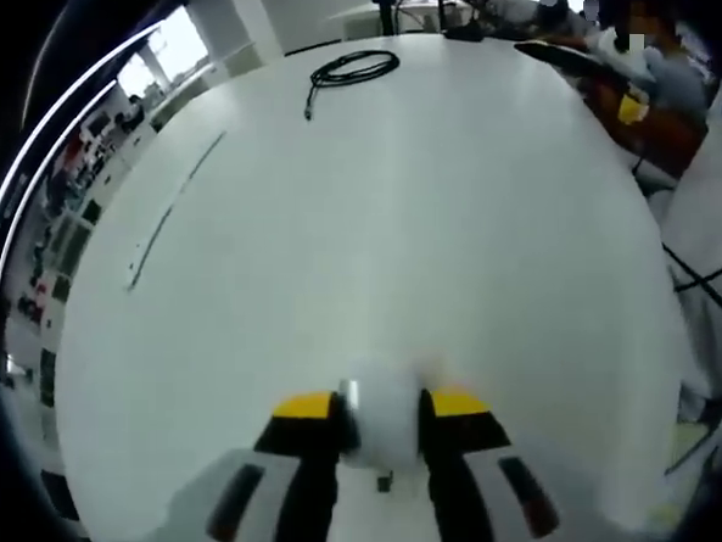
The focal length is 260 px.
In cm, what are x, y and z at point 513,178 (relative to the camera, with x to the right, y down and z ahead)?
(12.5, -7.8, 17.5)

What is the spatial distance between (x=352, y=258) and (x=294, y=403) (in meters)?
0.107

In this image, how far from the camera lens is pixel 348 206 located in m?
0.199

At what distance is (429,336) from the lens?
14.1 cm

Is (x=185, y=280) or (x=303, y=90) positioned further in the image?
(x=303, y=90)

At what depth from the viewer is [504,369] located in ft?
0.394

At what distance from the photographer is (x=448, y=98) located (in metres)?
0.250

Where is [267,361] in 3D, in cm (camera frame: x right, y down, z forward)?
(-6.4, 6.0, 15.7)

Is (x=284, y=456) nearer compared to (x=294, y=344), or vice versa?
(x=284, y=456)

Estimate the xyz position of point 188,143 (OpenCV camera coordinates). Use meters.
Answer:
(-0.388, -0.282, 0.417)

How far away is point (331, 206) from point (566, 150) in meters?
0.246

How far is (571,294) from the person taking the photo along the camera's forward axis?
4.92 inches

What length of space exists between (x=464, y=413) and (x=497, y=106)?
317mm

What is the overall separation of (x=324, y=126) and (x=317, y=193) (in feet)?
0.393

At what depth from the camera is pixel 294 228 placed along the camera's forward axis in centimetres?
20.3

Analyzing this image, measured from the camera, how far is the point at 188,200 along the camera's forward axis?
28.5cm

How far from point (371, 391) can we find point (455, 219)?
0.428ft

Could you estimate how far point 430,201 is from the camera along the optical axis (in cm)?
18.2

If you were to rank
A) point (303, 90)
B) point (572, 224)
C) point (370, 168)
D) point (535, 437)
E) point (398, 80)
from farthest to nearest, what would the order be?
point (303, 90) > point (398, 80) > point (370, 168) > point (572, 224) > point (535, 437)

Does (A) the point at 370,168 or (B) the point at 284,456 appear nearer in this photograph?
(B) the point at 284,456

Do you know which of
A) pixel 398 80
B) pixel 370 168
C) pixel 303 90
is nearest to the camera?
pixel 370 168

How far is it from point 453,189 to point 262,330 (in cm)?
17.8

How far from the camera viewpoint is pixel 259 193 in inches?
9.39
